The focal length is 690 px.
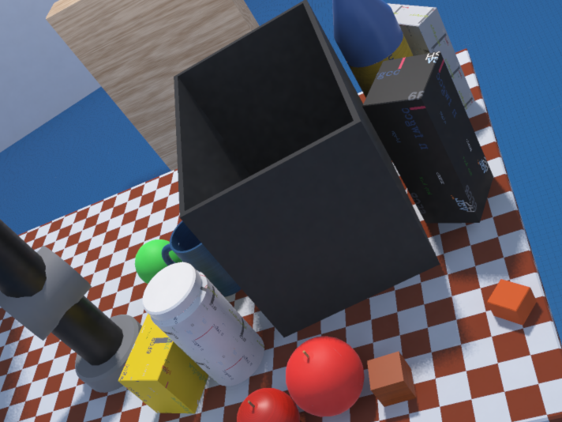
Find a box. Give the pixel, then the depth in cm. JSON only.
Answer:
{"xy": [429, 138], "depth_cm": 71.1}

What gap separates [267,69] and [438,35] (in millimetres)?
223

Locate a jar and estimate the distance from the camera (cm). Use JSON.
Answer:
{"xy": [203, 324], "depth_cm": 73.0}

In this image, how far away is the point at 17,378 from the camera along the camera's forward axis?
1.018 metres

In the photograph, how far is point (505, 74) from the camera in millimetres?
2402

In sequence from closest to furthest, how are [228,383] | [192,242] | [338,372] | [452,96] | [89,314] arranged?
[338,372] < [452,96] < [228,383] < [89,314] < [192,242]

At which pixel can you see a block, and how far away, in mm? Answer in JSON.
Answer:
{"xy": [511, 302], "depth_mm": 667}

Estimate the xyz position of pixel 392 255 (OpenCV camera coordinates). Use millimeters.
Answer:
(122, 49, 756)

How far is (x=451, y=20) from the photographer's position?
2.795m

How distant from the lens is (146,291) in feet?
2.450

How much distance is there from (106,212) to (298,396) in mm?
656

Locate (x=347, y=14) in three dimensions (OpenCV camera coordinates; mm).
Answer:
(77, -227, 802)

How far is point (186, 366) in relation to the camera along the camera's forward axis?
80.0 cm

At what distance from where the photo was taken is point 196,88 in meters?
0.924

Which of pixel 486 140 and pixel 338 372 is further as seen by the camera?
pixel 486 140

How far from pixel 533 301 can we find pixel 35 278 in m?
0.543

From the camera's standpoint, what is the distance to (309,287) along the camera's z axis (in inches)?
30.23

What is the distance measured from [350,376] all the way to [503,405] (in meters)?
0.141

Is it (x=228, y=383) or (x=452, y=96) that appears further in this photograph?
(x=228, y=383)

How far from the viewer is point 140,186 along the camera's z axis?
1.220 meters
